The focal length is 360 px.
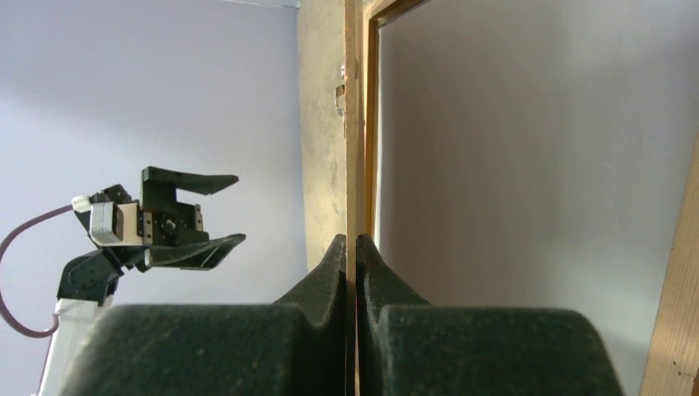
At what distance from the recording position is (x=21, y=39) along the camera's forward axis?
2.357 ft

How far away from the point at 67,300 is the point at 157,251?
18.2 centimetres

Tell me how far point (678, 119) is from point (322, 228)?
61.0 cm

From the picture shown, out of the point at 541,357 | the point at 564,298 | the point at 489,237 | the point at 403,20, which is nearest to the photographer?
the point at 541,357

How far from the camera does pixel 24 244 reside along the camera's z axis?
747 millimetres

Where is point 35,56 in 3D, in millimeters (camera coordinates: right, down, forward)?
(-659, -303, 728)

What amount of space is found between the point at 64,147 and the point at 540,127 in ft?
3.01

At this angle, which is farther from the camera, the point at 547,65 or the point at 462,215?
the point at 462,215

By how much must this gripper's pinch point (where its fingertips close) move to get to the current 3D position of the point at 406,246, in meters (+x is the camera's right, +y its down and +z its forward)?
(0.052, 0.027, 0.210)

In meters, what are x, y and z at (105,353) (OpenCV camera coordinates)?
(-0.022, 0.013, 0.031)

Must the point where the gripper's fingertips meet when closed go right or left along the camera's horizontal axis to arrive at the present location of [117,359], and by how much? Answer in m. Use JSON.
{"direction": "left", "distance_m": 0.019}

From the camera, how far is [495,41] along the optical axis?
8.86 inches

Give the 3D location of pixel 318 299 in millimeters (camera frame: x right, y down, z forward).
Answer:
(-8, 21, 80)

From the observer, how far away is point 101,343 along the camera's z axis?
3.2 cm

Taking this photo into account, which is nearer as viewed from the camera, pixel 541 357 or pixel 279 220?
pixel 541 357

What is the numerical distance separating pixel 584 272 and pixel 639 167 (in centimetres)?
5.6

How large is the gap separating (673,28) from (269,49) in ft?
2.84

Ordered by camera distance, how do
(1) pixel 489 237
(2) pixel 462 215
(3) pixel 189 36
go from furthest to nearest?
(3) pixel 189 36 → (2) pixel 462 215 → (1) pixel 489 237

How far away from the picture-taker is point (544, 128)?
0.19 m

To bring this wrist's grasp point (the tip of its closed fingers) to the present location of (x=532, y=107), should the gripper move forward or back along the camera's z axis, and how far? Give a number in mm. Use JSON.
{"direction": "forward", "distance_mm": 51}

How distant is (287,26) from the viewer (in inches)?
34.65

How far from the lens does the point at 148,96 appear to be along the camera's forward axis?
797 millimetres

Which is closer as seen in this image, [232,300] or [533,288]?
[533,288]

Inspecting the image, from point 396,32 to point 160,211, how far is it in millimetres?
391

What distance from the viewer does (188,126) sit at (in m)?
0.83

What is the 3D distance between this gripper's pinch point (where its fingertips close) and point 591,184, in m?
0.12

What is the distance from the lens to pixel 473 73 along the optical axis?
24.8 cm
